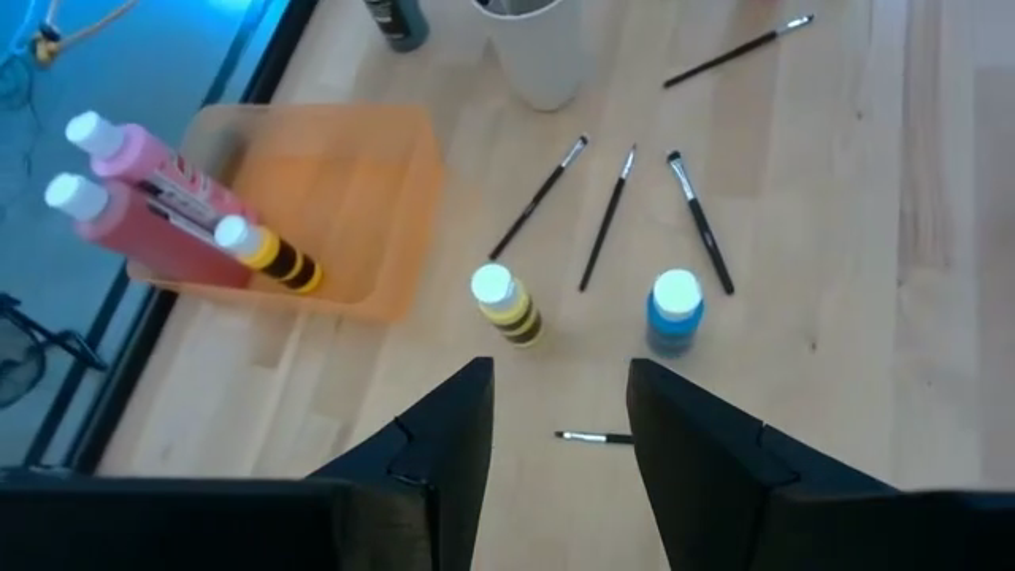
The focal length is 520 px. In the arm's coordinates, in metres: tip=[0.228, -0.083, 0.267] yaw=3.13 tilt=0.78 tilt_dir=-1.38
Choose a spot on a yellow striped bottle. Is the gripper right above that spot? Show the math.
Yellow striped bottle: pixel (256, 245)
Going straight down, the gripper lands at: (604, 471)
Error right in the picture ≈ -0.256 m
Error up in the picture ≈ 0.166 m
Picture right, in the arm's axes = (cos(yaw), sin(yaw)) = (cos(3.13), sin(3.13)) = (-1.000, 0.012)
Picture up, in the arm's axes = (-sin(yaw), cos(yaw)) = (-0.012, -1.000)
Move = error right * picture right + error up * picture up = -0.256 * (-1.000, 0.012) + 0.166 * (-0.012, -1.000) = (0.254, -0.169) m
New position = tip + move = (0.228, -0.083) + (0.254, -0.169) = (0.482, -0.252) m
Length of the move = sqrt(0.254^2 + (-0.169)^2) = 0.305 m
Lined up (within 0.02 m)? 0.305 >= 0.02, so no
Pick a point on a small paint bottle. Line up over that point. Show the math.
Small paint bottle: pixel (509, 310)
Going straight down, the gripper lands at: (604, 471)
Error right in the picture ≈ -0.052 m
Error up in the picture ≈ 0.096 m
Picture right, in the arm's axes = (cos(yaw), sin(yaw)) = (cos(3.13), sin(3.13)) = (-1.000, 0.012)
Picture up, in the arm's axes = (-sin(yaw), cos(yaw)) = (-0.012, -1.000)
Move = error right * picture right + error up * picture up = -0.052 * (-1.000, 0.012) + 0.096 * (-0.012, -1.000) = (0.051, -0.097) m
New position = tip + move = (0.228, -0.083) + (0.051, -0.097) = (0.279, -0.180) m
Length of the move = sqrt(0.051^2 + (-0.097)^2) = 0.110 m
Lined up before moving (within 0.02 m)? 0.110 >= 0.02, so no
